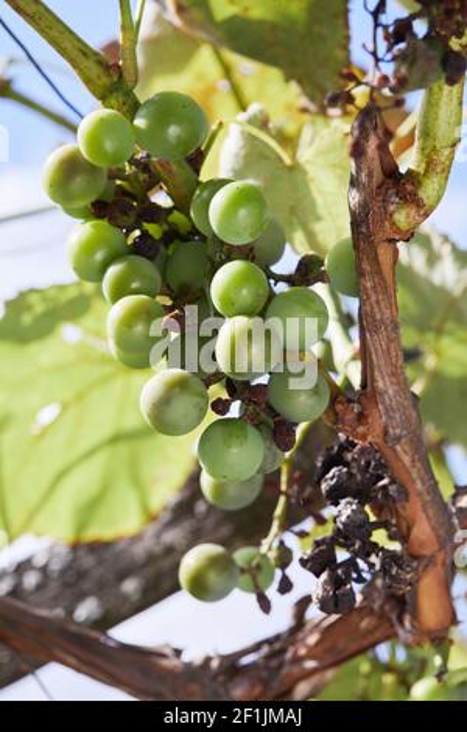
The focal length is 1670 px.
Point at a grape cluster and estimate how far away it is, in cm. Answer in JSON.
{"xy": [207, 279], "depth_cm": 34.7}
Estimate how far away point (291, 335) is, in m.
0.326
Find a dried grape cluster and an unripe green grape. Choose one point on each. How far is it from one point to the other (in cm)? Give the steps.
Dried grape cluster: pixel (357, 528), depth ≈ 35.2 cm
Unripe green grape: pixel (170, 125), depth ≈ 34.0 cm
Gap in the image plane ≈ 9.2 cm
Depth gap = 35.2 − 34.0 = 1.2 cm
Straight-line distance = √(gap in the image plane² + depth gap²) = √(9.2² + 1.2²) = 9.3 cm
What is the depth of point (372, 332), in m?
0.335
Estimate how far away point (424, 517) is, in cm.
37.6
